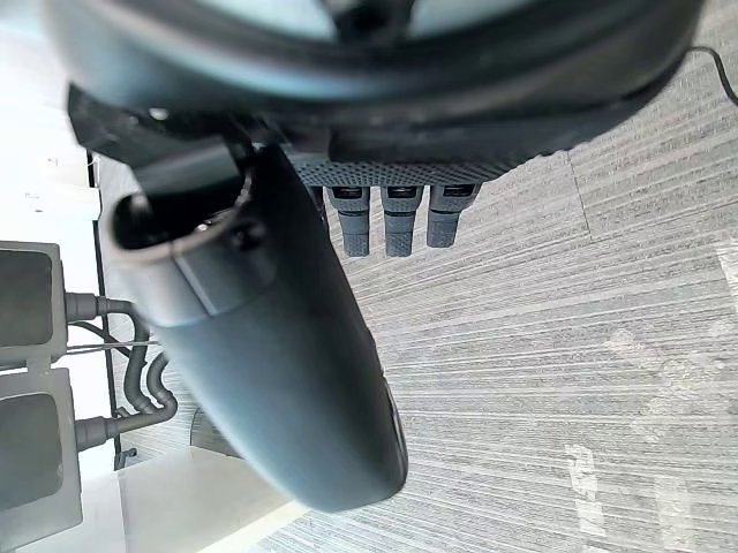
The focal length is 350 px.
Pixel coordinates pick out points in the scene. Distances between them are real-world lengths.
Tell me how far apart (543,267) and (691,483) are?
35.4 cm

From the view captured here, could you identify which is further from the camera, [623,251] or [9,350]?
[9,350]

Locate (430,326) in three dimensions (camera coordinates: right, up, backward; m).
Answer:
(0.118, -0.094, -0.737)

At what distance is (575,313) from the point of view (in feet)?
1.793

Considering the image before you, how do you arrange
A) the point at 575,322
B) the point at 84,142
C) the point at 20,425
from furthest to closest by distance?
the point at 20,425, the point at 575,322, the point at 84,142

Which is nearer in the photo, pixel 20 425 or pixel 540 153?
pixel 540 153

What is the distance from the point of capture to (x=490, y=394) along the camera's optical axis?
0.650 metres

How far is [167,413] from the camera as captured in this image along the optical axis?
1.025 meters

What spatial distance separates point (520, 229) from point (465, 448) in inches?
17.35

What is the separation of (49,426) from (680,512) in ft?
3.849

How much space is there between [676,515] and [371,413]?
665 millimetres

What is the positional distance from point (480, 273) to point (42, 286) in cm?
97.5

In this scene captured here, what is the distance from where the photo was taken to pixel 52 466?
73.9 centimetres

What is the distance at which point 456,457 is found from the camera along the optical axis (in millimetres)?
712

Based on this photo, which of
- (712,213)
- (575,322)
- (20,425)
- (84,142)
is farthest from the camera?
(20,425)

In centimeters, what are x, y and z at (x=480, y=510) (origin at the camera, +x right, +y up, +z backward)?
(20.7, -44.8, -68.1)

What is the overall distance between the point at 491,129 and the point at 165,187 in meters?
0.050

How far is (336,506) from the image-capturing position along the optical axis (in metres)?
0.068

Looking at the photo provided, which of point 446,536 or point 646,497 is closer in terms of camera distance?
point 646,497

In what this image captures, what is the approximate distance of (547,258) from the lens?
569 mm

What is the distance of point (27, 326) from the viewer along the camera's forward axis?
75.3cm

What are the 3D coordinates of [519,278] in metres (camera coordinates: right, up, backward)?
(0.250, 0.008, -0.599)

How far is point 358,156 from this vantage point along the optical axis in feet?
0.220
